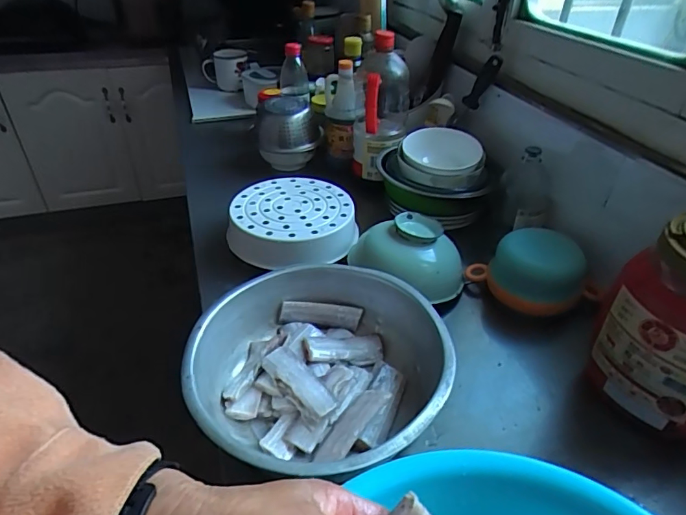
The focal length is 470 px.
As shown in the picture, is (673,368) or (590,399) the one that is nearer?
(673,368)

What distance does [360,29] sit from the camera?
3.620 ft

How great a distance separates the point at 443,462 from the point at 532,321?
0.374 meters

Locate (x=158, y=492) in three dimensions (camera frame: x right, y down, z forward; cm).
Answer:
(-9.1, 11.5, 23.1)

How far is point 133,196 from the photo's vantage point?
2.052 m

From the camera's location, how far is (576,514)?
34.7cm

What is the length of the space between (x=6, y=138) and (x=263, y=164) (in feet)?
4.573

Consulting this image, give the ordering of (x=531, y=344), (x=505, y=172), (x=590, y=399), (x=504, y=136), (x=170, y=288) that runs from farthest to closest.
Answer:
(x=170, y=288) → (x=504, y=136) → (x=505, y=172) → (x=531, y=344) → (x=590, y=399)

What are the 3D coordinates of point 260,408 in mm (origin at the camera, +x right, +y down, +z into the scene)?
(-92, 168, 526)

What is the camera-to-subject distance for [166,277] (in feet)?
6.124

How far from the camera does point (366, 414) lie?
499 millimetres

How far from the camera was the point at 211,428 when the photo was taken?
42.6 cm

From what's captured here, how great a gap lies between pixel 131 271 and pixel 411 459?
180.4cm

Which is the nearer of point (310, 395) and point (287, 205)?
point (310, 395)

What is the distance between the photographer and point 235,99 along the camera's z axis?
1377 mm

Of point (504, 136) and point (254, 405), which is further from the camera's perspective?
point (504, 136)

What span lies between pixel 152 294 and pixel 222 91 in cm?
88.2

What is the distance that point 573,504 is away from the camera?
0.347m

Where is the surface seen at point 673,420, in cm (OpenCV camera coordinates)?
(34.3, 16.9, 48.9)

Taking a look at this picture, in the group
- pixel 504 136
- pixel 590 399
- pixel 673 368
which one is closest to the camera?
pixel 673 368

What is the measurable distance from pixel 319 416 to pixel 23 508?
1.008ft

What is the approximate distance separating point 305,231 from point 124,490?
1.664 feet

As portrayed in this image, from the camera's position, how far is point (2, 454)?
0.231 meters
